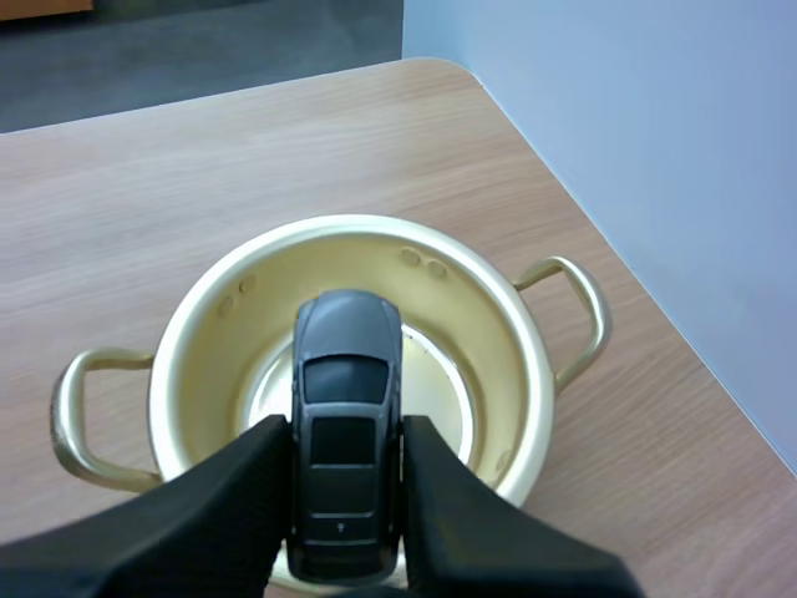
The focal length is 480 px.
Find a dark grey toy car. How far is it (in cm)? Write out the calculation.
Position in the image: (346, 361)
Opposite edges: (295, 435), (399, 438)
Size in the image = √((399 − 295)² + (438 − 435)²) = 104 px
Real size ≈ 2.3 cm
Distance = focal length × real size / size in the image = 480 × 2.3 / 104 = 10.6 cm
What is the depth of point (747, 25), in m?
0.210
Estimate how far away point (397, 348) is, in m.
0.111
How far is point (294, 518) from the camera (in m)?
0.105
